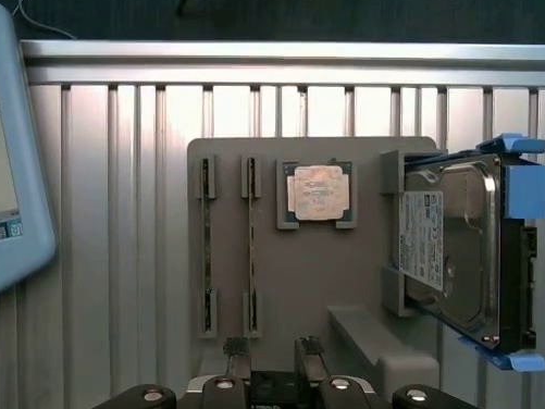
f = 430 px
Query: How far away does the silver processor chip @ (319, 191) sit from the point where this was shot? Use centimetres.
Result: 34.6 centimetres
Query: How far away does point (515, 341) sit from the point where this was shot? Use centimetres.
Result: 21.9 centimetres
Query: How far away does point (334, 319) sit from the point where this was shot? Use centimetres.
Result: 34.8 centimetres
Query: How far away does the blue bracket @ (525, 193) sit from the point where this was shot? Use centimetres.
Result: 21.3 centimetres
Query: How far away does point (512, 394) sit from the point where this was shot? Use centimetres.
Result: 38.2 centimetres
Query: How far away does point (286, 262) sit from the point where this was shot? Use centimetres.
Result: 35.8 centimetres
